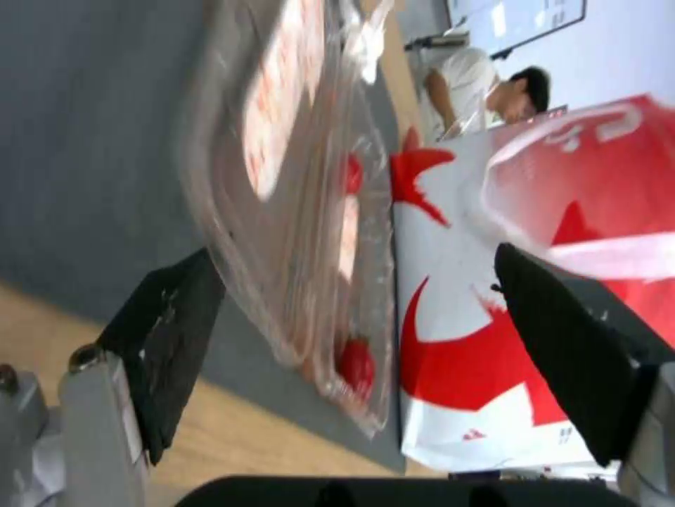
Assess if the tray @ (295, 211) is at a larger distance from the camera than the point at (428, 235). (yes/no) Answer: No.
Which one is deeper in the image, the point at (645, 472) or the point at (528, 158)? Use a full sentence. Answer: When the point at (528, 158) and the point at (645, 472) are compared by camera distance, the farther is the point at (528, 158).
Range to the point at (643, 460)? Roughly is fine. Use a full sentence. Answer: In camera coordinates, the point at (643, 460) has a depth of 7 cm.
Work out how far the point at (592, 58) is from the camera's viewpoint. Roughly is fine. Use a full sentence. Answer: The estimated depth of the point at (592, 58) from the camera is 280 cm.
